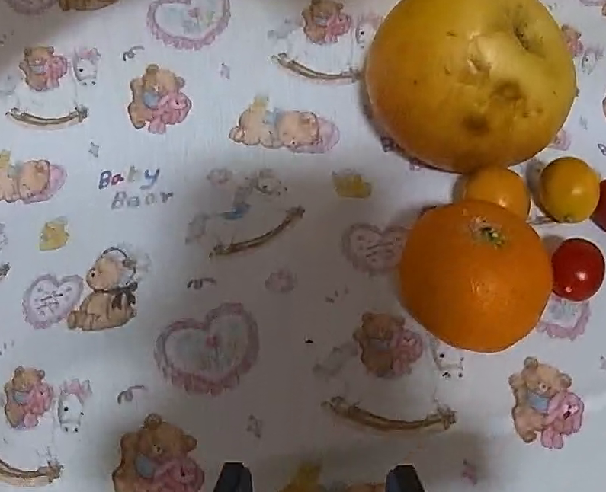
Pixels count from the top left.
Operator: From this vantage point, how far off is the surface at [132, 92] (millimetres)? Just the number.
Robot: 208
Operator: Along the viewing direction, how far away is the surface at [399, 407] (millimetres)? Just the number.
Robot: 141
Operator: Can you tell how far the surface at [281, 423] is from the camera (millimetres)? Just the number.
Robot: 138
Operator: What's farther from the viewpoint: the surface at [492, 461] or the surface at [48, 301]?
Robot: surface at [48, 301]
